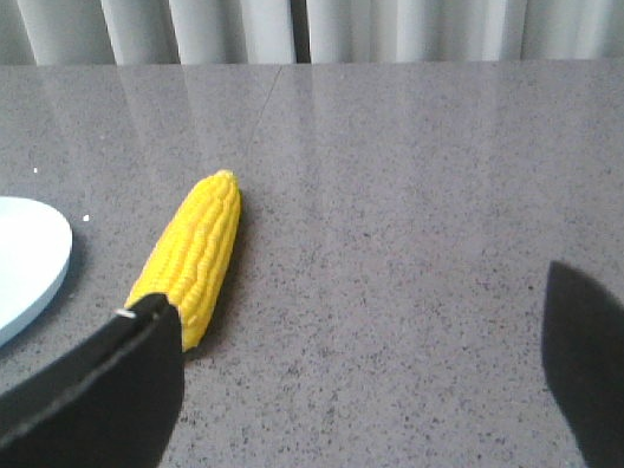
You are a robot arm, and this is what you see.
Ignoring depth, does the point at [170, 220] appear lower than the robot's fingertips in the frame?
Nope

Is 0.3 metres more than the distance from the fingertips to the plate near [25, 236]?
Nope

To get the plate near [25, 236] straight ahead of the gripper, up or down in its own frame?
Down

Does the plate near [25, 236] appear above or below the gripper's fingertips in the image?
Above

